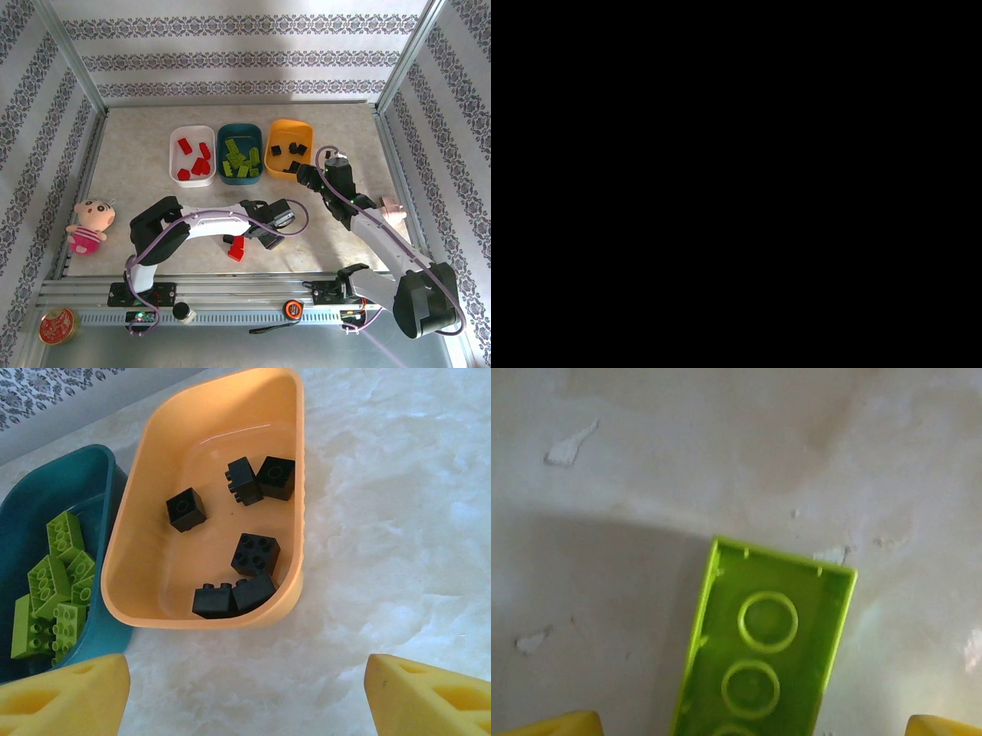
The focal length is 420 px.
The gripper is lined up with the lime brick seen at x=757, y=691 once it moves 0.1cm to the right and 1.0cm up.
